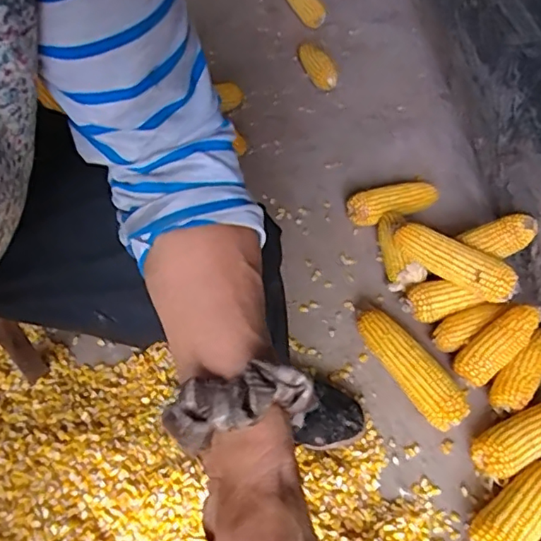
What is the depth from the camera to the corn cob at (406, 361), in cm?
78.6
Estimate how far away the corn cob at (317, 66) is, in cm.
121.2
